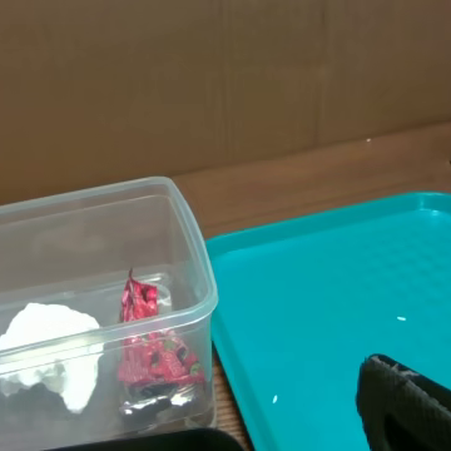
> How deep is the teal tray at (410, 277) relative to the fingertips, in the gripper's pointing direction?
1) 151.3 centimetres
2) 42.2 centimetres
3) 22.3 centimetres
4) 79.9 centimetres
3
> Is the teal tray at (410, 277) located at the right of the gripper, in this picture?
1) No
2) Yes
2
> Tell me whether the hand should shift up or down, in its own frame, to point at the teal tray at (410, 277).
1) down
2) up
1
